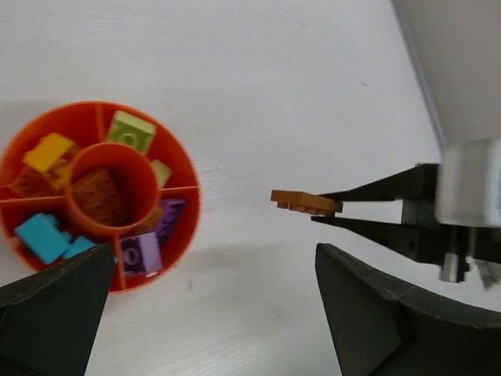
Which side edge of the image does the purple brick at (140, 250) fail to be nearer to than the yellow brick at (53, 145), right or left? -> left
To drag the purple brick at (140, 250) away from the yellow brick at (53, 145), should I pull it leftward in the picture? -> no
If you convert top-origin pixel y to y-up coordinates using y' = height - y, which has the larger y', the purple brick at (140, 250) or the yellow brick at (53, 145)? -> the yellow brick
